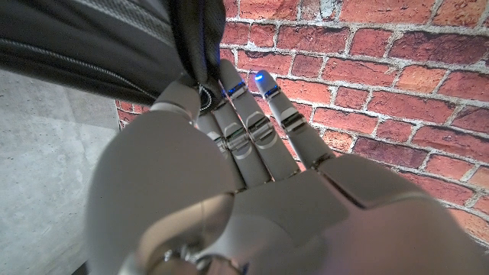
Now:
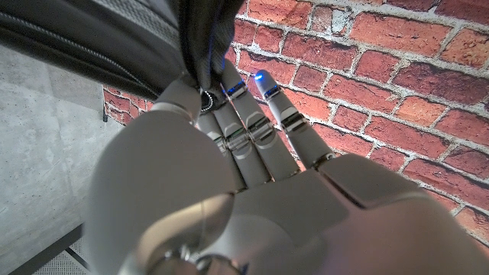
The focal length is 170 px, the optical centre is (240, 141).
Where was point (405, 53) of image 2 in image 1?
[397, 25]
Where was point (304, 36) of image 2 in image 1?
[296, 26]
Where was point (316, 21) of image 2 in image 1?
[305, 10]
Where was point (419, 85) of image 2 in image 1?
[415, 54]
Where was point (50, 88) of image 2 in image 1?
[73, 116]
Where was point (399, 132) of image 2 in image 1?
[403, 103]
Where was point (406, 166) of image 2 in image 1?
[414, 135]
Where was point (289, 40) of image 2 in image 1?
[282, 33]
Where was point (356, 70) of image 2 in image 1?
[351, 50]
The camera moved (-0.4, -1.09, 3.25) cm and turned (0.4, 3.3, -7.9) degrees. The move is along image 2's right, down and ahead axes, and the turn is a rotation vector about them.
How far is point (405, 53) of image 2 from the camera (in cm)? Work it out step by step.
In image 1: (397, 25)
Lens distortion: small, but non-square pixels can throw off triangulation
Depth ≈ 40.9 cm
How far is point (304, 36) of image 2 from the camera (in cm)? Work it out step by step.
In image 1: (296, 26)
Lens distortion: small, but non-square pixels can throw off triangulation
Depth ≈ 47.4 cm
